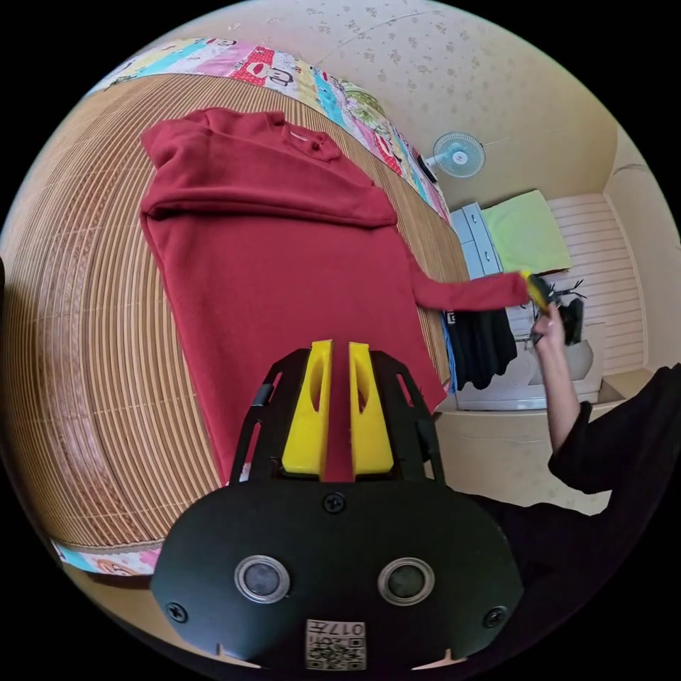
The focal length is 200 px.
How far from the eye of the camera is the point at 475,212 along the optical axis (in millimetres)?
1868

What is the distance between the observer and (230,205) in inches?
7.36

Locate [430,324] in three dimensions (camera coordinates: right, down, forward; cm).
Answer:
(26.2, -6.7, 57.3)

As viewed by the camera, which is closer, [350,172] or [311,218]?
[311,218]

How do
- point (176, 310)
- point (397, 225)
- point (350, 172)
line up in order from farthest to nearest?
point (397, 225) > point (350, 172) > point (176, 310)

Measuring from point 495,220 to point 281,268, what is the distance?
2979 millimetres

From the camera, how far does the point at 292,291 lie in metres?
0.254

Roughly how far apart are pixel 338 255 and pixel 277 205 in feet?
0.423

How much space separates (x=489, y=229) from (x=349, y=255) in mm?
2775

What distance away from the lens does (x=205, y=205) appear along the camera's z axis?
163 mm

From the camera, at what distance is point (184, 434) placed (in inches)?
7.18

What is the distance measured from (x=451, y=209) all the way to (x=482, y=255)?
77.6cm

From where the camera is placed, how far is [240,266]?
0.682ft

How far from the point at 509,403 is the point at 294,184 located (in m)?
3.225

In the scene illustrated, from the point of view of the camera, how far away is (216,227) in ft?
0.614

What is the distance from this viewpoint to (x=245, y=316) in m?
0.207

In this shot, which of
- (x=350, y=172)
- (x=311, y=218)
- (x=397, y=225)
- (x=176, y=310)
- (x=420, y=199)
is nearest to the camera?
(x=176, y=310)

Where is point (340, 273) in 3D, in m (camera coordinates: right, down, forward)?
(-0.005, -0.121, 0.319)

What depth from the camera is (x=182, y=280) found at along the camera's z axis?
6.12 inches

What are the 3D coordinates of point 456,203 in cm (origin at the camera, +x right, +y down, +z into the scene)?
(145.9, -185.6, 194.8)

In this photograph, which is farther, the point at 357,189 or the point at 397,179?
the point at 397,179

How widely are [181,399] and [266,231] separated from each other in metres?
0.241

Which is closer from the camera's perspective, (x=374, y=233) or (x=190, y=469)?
(x=190, y=469)
